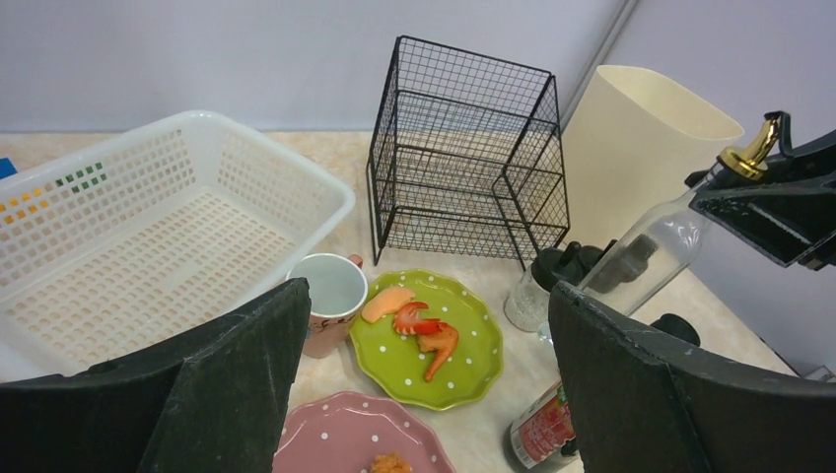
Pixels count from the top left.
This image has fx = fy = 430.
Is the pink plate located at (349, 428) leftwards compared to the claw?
yes

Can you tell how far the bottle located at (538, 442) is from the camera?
407 millimetres.

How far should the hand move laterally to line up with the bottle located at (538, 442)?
109 millimetres to the right, roughly.

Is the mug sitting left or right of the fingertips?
left

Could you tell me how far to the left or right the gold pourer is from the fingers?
It's 232 millimetres to the right.

